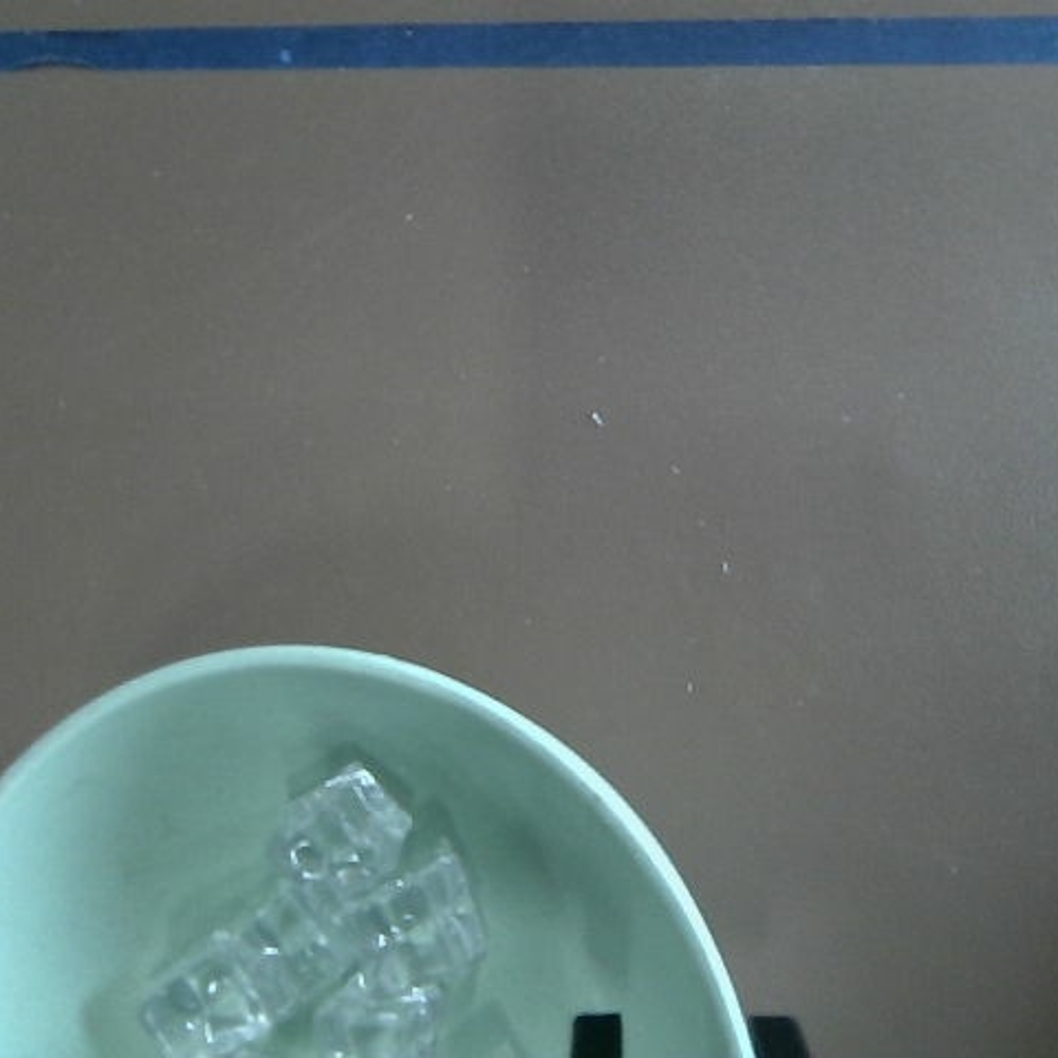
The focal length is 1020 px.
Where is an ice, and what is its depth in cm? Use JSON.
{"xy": [342, 832], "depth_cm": 19.4}
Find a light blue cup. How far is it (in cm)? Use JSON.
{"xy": [117, 838], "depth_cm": 19.1}
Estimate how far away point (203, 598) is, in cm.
21.5
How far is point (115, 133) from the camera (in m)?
0.23
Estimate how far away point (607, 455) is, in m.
0.21
